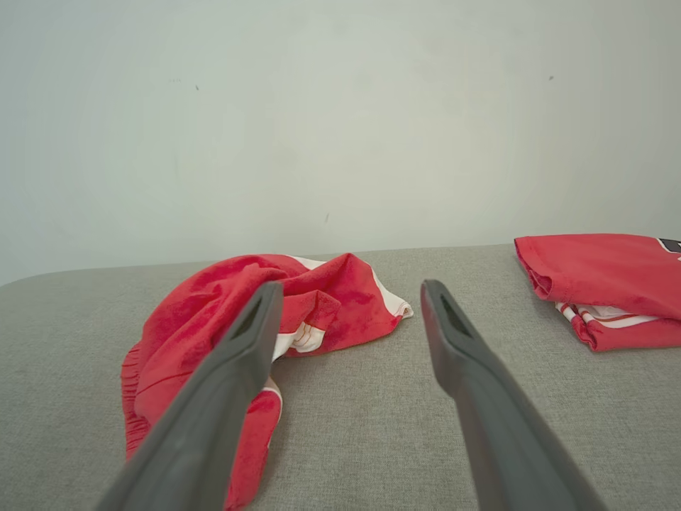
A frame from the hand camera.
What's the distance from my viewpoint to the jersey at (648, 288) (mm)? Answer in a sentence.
It's roughly 270 mm from the lens.

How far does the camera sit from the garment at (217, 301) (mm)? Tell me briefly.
238 mm.

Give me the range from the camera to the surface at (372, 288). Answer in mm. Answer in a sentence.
The camera is 320 mm from the surface at (372, 288).

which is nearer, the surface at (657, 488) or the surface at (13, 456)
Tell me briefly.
the surface at (657, 488)

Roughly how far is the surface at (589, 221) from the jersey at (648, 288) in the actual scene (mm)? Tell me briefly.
382 mm

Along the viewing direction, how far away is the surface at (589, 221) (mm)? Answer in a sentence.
It's 593 mm away.

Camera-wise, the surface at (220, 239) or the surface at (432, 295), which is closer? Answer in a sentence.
That would be the surface at (432, 295).

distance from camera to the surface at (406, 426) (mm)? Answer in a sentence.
The camera is 219 mm from the surface at (406, 426).

